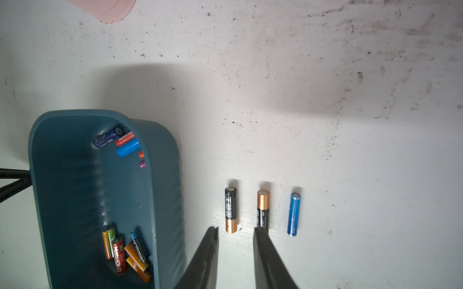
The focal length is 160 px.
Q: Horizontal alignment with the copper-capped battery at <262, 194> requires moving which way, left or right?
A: right
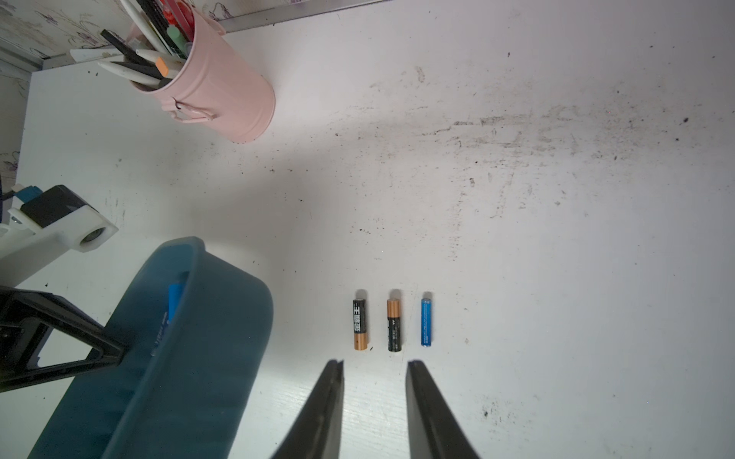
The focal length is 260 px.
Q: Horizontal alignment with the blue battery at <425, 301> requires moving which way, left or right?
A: right
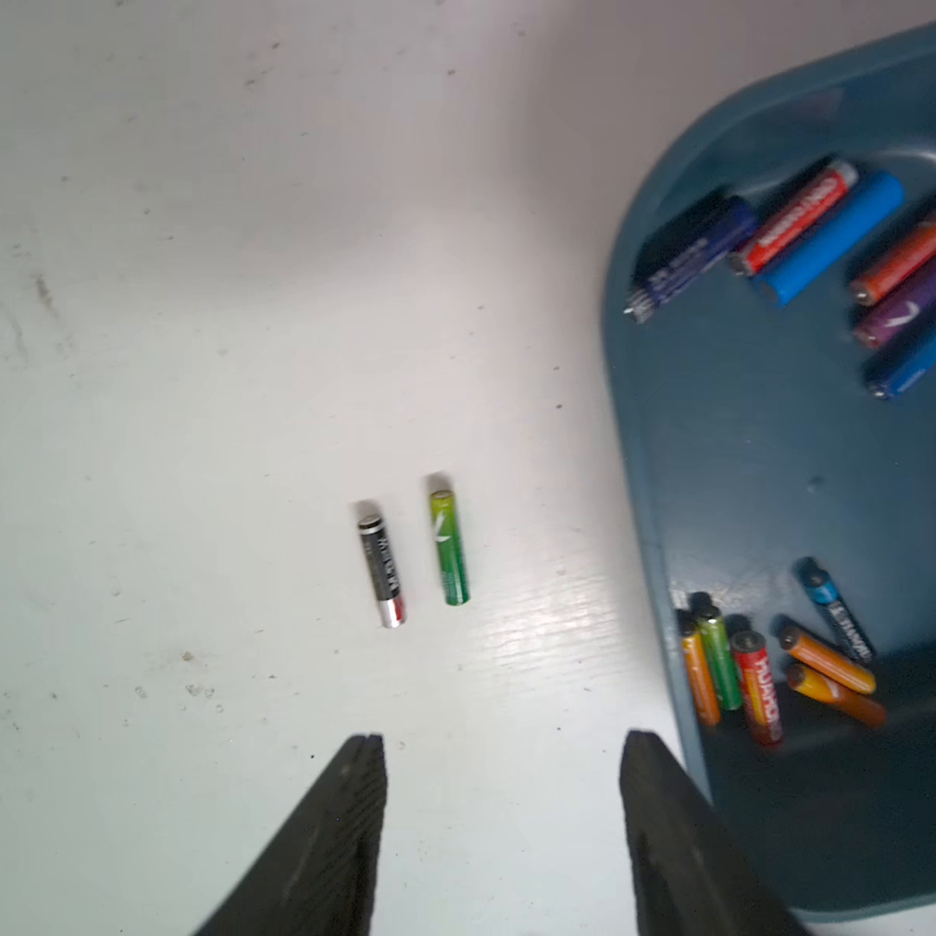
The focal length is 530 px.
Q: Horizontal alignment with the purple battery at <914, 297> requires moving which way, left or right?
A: right
